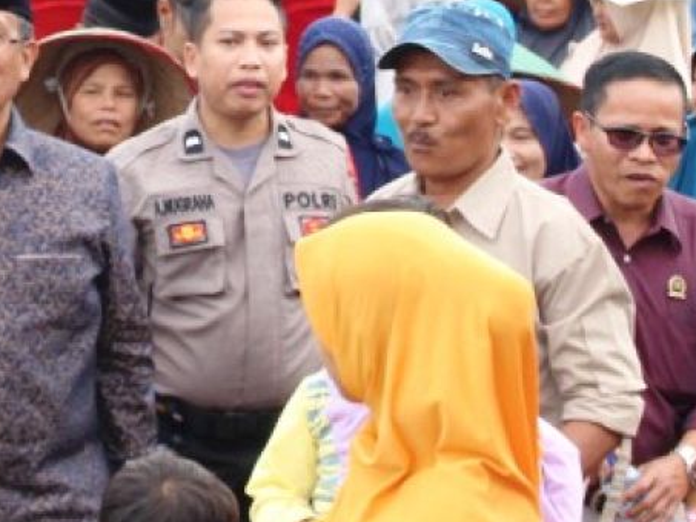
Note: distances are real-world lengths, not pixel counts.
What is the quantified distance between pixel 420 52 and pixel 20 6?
0.79 m

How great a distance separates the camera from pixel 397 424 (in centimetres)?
306

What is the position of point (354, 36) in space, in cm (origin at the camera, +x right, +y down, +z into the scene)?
(2, -64, 641)

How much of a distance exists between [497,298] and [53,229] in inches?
52.8

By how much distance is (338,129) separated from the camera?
21.0 ft

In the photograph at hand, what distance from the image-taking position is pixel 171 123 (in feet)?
16.7

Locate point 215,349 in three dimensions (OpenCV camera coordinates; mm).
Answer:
(-289, 193, 4906)

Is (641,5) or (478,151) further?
(641,5)

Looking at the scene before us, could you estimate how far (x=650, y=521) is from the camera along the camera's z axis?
4.66 m

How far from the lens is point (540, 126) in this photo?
6.07 m

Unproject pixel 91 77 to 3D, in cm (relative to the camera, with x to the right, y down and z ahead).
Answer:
(-66, -47, 575)

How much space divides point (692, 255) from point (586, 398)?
837 mm

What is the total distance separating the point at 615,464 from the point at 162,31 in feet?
9.03

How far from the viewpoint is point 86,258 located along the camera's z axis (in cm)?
419

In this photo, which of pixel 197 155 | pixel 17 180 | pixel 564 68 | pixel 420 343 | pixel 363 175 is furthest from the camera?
pixel 564 68

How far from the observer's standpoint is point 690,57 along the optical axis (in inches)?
259

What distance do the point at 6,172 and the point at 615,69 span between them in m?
1.53

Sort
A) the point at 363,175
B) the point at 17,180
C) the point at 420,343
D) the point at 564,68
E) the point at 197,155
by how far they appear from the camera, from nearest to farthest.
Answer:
1. the point at 420,343
2. the point at 17,180
3. the point at 197,155
4. the point at 363,175
5. the point at 564,68

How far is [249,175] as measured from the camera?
16.4ft

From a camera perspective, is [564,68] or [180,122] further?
[564,68]

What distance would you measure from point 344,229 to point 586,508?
5.20ft

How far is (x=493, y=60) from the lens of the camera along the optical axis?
14.2 ft

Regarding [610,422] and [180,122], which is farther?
[180,122]
